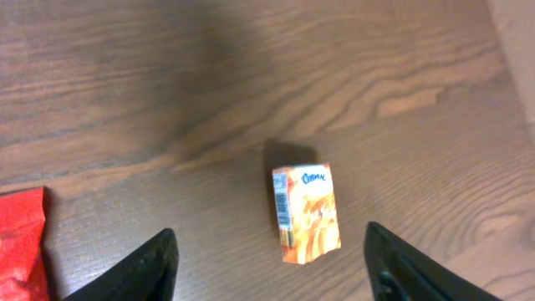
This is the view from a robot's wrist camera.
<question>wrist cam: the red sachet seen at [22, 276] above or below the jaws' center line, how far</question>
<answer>About 6.3 cm down.</answer>
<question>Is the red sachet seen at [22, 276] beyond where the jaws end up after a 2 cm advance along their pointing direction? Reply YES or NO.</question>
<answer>YES.</answer>
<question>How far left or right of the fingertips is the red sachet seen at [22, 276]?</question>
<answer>About 14.3 cm left, I think.</answer>
